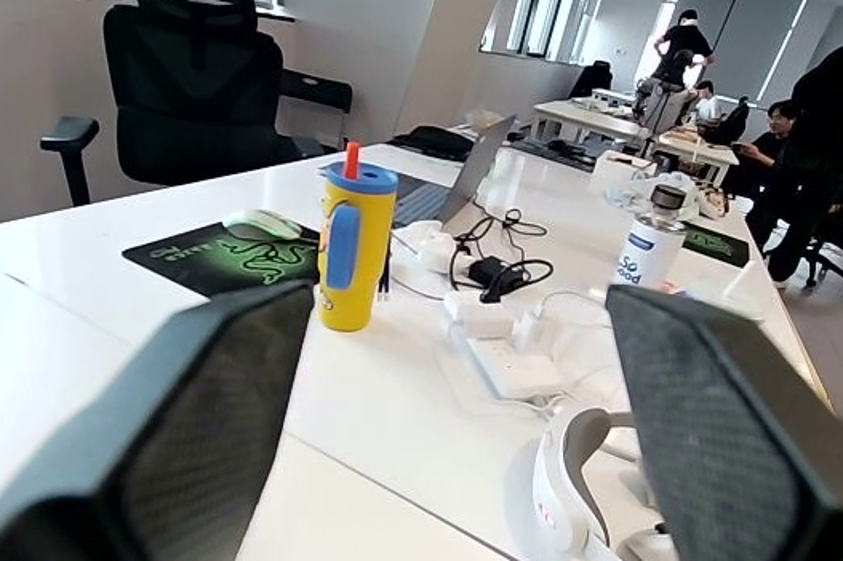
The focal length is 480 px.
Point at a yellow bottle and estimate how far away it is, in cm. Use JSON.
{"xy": [362, 198], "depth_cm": 54.0}
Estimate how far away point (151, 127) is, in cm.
149.0
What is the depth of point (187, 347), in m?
0.067
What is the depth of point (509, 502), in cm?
45.5
